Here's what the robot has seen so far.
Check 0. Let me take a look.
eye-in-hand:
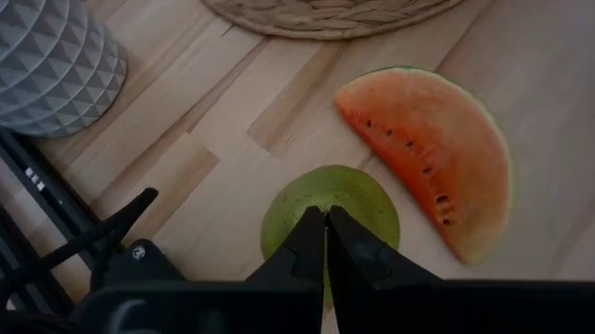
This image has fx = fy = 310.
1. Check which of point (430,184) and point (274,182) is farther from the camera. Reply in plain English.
Point (274,182) is further away.
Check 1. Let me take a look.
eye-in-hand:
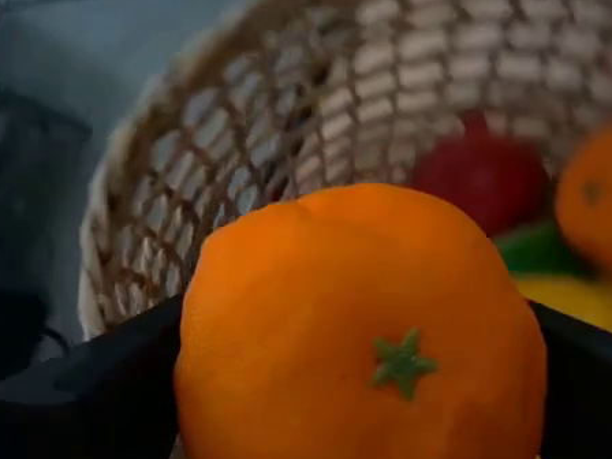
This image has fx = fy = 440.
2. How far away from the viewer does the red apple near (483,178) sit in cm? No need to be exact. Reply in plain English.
The red apple near (483,178) sits about 25 cm away.
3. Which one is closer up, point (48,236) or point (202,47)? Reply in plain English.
Point (202,47), I think.
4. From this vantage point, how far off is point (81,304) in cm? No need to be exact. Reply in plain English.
About 14 cm.
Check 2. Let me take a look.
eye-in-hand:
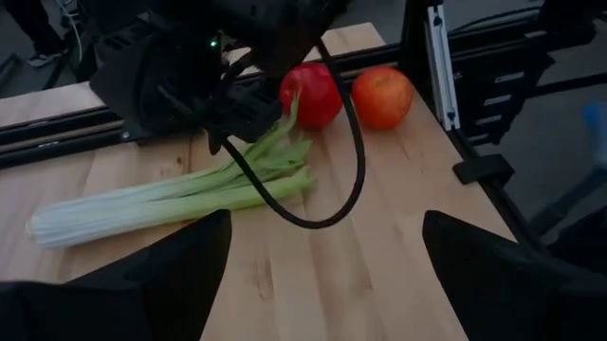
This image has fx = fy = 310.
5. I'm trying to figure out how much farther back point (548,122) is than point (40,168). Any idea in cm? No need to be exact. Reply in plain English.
About 105 cm.
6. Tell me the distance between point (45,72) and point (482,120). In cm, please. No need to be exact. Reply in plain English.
Roughly 288 cm.
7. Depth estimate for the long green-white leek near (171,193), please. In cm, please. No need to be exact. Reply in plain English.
The long green-white leek near (171,193) sits about 34 cm away.
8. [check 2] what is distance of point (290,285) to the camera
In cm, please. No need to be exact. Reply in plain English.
It's about 30 cm away.
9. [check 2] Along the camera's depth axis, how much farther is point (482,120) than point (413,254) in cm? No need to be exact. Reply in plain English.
Point (482,120) sits 24 cm further back.
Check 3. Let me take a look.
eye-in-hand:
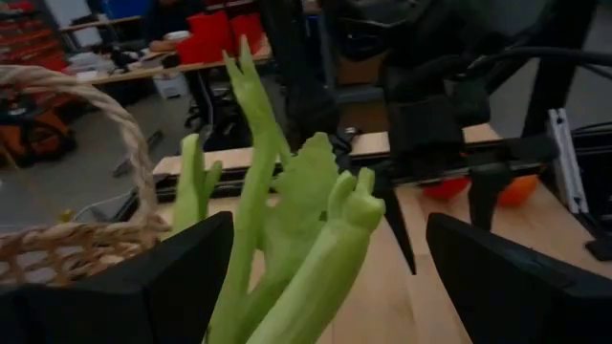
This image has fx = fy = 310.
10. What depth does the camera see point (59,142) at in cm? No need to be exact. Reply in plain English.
Its depth is about 299 cm.
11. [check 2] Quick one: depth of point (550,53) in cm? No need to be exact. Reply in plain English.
46 cm.
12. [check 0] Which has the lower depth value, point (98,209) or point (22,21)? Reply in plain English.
That would be point (22,21).
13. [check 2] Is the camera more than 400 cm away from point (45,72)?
no
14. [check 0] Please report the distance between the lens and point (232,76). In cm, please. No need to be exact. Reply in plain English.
Roughly 28 cm from the viewpoint.
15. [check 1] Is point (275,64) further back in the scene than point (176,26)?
no
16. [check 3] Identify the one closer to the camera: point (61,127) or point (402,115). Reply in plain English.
point (402,115)
